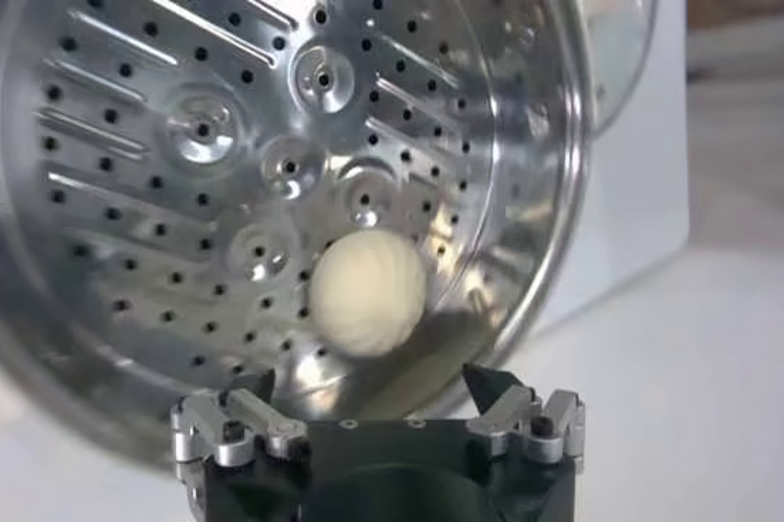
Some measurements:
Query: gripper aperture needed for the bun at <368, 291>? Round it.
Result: That'd be about 7 centimetres.
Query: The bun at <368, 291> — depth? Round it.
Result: Estimated at 27 centimetres.
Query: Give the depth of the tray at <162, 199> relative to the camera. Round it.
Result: 25 centimetres or so.
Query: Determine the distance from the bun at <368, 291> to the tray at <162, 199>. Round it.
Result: That's roughly 12 centimetres.
